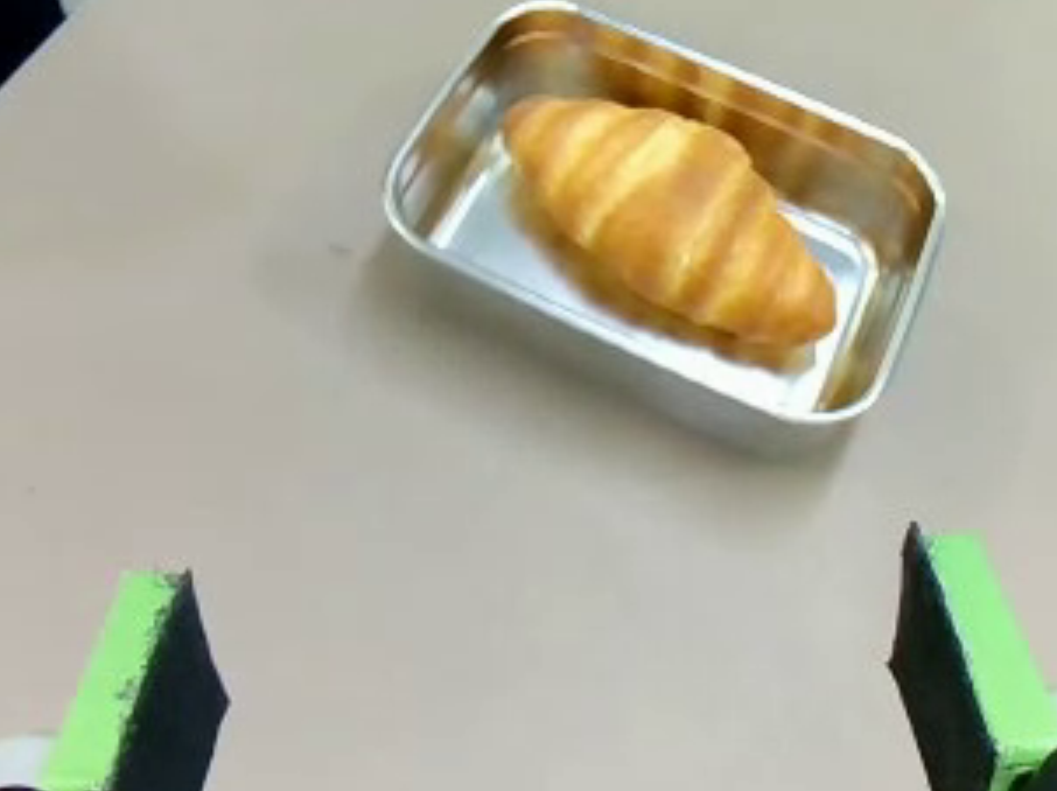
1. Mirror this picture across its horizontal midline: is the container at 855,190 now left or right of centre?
right
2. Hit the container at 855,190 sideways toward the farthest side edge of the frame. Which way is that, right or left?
left
